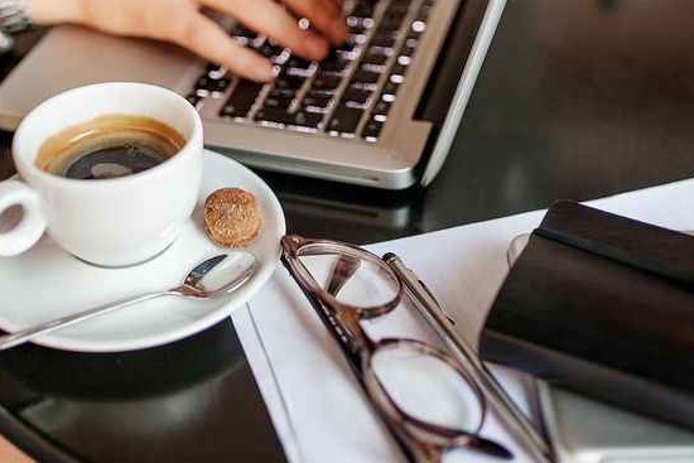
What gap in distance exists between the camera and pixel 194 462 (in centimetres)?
44

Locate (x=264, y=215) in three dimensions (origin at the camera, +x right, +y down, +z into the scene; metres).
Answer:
(-0.05, -0.01, 0.54)

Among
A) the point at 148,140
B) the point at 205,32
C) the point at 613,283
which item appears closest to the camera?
the point at 613,283

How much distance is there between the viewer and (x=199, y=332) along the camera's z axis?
50 cm

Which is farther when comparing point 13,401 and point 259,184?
point 259,184

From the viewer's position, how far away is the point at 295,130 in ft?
2.06

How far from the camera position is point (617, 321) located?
430 mm

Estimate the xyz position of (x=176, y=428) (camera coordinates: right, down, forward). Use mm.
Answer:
(-88, 101, 452)

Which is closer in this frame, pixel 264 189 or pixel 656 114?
pixel 264 189

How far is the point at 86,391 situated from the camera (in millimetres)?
468

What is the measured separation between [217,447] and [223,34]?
35cm

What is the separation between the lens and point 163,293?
1.61 ft

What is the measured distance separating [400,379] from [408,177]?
0.58 ft

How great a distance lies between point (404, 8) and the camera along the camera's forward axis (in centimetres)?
78

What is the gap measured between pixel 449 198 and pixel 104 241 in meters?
0.24

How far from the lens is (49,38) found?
74 cm

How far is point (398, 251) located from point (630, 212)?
0.16 metres

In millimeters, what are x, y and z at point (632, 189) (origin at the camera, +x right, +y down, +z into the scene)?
(195, -29, 606)

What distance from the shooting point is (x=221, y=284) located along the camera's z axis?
0.50 metres

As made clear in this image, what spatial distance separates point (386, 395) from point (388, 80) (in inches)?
12.3

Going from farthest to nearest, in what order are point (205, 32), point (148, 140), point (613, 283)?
point (205, 32)
point (148, 140)
point (613, 283)

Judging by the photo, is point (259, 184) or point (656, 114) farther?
point (656, 114)

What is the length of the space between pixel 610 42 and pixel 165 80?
1.26ft
